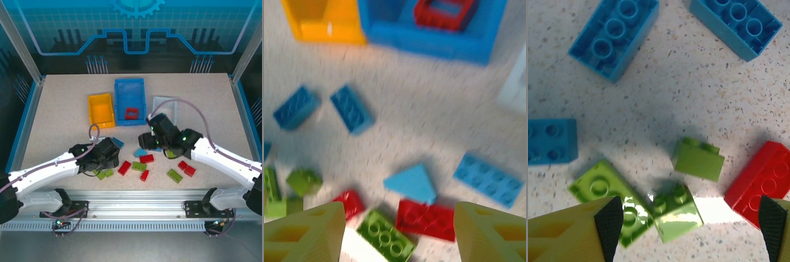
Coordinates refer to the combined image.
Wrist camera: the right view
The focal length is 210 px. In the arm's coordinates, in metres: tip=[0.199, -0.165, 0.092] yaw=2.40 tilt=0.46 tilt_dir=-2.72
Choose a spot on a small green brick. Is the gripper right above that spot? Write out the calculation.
Small green brick: pixel (677, 215)
Where the gripper would land: (672, 167)
Gap right in the image ≈ 0.000 m
Gap up in the image ≈ -0.026 m
Image right, in the arm's axes = (cos(yaw), sin(yaw)) = (cos(2.40), sin(2.40)) = (-0.737, 0.675)
Image up, in the arm's axes = (-sin(yaw), cos(yaw)) = (-0.675, -0.737)
Move = gap right × image right + gap up × image up = 0.000 × (-0.737, 0.675) + (-0.026) × (-0.675, -0.737) = (0.018, 0.019) m
Goal = tip + move = (0.199, -0.165) + (0.018, 0.019) = (0.217, -0.146) m
Distance to move = √(0.018² + 0.019²) = 0.026 m
Lined up (within 0.02 m)? 0.026 ≥ 0.02, so no
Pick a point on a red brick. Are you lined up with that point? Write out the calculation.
Red brick: pixel (768, 174)
Where the gripper would land: (672, 167)
Gap right in the image ≈ 0.072 m
Gap up in the image ≈ -0.005 m
Image right, in the arm's axes = (cos(yaw), sin(yaw)) = (cos(2.40), sin(2.40)) = (-0.737, 0.675)
Image up, in the arm's axes = (-sin(yaw), cos(yaw)) = (-0.675, -0.737)
Move = gap right × image right + gap up × image up = 0.072 × (-0.737, 0.675) + (-0.005) × (-0.675, -0.737) = (-0.050, 0.052) m
Goal = tip + move = (0.199, -0.165) + (-0.050, 0.052) = (0.149, -0.113) m
Distance to move = √((-0.050)² + 0.052²) = 0.072 m
Lined up (within 0.02 m)? 0.072 ≥ 0.02, so no
